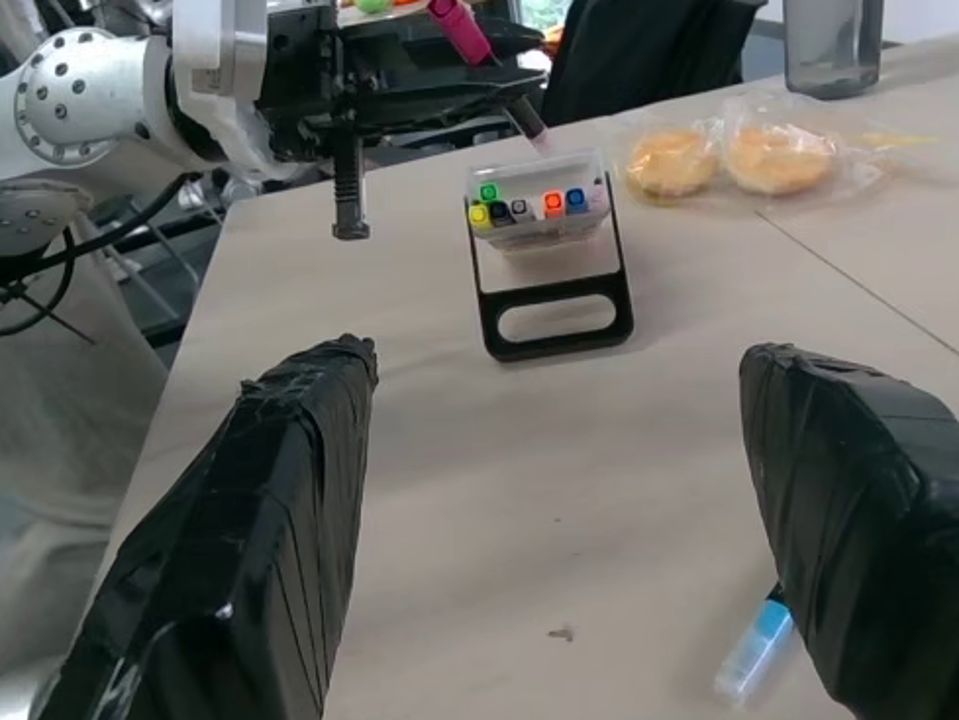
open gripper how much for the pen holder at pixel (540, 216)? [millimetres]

I'd put it at 79 millimetres.

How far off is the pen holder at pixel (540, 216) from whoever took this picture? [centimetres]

Estimated at 38.3 centimetres.

